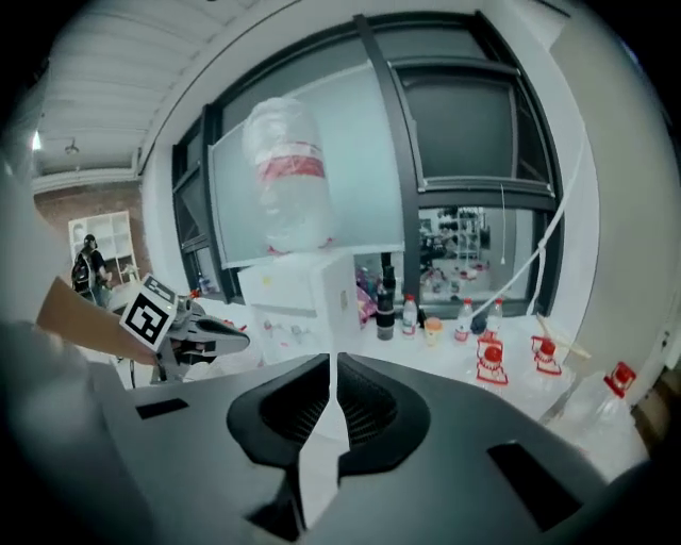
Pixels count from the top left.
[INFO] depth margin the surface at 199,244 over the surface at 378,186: 593 mm
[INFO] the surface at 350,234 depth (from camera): 958 mm
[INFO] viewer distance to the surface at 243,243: 1263 mm
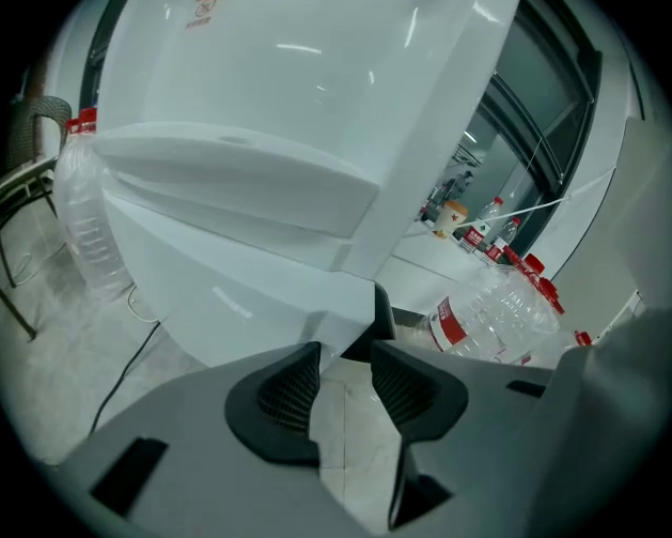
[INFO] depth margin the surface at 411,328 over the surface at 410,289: 111 mm
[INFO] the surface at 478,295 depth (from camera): 397 mm
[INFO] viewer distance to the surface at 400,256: 447 mm
